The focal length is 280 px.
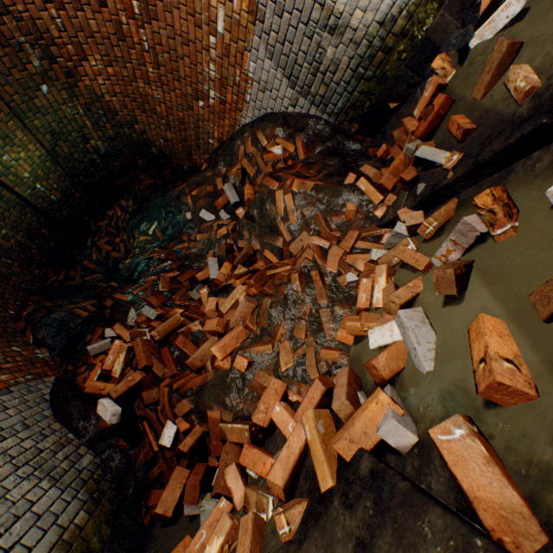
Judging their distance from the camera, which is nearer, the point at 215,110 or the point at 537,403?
the point at 537,403

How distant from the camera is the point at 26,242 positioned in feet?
16.9

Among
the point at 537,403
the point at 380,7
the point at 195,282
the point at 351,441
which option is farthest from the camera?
the point at 195,282

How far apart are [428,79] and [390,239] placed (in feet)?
4.65

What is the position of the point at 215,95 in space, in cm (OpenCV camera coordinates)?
(-92, -273, 417)

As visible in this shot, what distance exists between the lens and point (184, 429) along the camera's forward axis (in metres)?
2.21

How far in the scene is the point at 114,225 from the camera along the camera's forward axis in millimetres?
5859

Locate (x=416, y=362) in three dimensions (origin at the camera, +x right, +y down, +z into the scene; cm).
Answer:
(65, 40, 128)

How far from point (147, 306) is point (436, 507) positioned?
2.97 metres

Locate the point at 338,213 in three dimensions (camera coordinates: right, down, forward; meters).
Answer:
(0.62, -0.62, 2.76)

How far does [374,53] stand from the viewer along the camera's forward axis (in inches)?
106

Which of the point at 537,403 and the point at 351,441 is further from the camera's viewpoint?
the point at 351,441

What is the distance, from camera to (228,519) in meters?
1.40

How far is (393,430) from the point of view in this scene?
1.07 meters

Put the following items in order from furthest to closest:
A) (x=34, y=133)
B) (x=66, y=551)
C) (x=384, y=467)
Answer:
(x=34, y=133) → (x=66, y=551) → (x=384, y=467)

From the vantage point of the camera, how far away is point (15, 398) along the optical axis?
2.83 metres

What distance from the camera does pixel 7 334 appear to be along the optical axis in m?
3.88

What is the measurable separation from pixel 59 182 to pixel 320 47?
510cm

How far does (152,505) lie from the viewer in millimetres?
2217

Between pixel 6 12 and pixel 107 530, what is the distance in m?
5.15

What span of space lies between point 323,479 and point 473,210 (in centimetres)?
161

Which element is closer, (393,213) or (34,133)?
(393,213)

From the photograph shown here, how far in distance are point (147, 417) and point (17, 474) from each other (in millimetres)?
905
